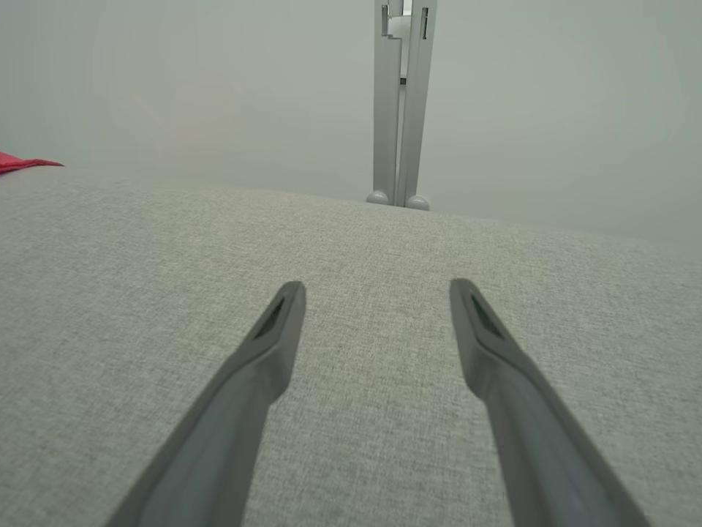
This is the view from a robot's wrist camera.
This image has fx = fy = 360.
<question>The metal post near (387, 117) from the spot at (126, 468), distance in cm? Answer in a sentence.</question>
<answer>It comes to 52.6 cm.</answer>
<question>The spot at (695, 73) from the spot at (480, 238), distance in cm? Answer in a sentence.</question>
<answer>It comes to 40.0 cm.</answer>
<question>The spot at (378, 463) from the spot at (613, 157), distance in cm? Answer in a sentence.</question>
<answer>It comes to 53.9 cm.</answer>
